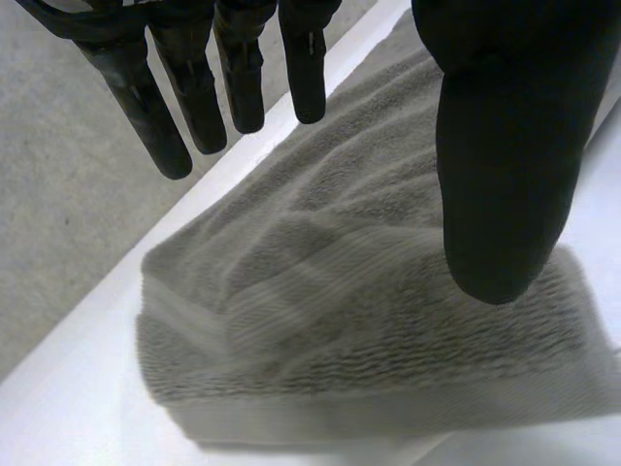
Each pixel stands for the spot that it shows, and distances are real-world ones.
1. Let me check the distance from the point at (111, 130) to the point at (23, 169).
13.4 cm
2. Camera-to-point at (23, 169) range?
54.6 cm
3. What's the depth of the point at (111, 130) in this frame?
60.6 cm
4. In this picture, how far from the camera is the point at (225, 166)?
64.9 cm
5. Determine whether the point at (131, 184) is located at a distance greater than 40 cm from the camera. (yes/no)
Yes
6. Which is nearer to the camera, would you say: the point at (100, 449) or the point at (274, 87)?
The point at (100, 449)
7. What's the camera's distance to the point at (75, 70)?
57.0 cm
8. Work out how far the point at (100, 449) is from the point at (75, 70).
53.8 cm
